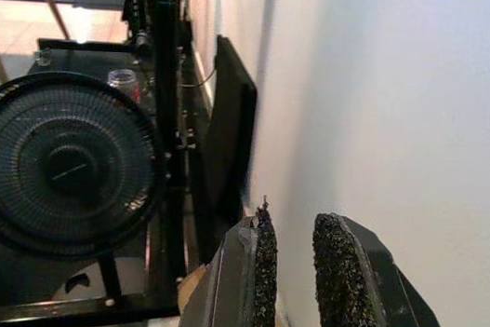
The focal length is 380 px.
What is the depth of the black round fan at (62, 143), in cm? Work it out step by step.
Actual size ≈ 32.7 cm
Opposite edges: (62, 73), (62, 258)
Size in pixels = 258 - 73 = 185 px
Depth = focal length * actual size / size in pixels = 380 * 32.7 / 185 = 67.2 cm
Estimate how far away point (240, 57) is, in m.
1.155
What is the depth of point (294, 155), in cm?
76.4
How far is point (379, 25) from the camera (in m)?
0.462
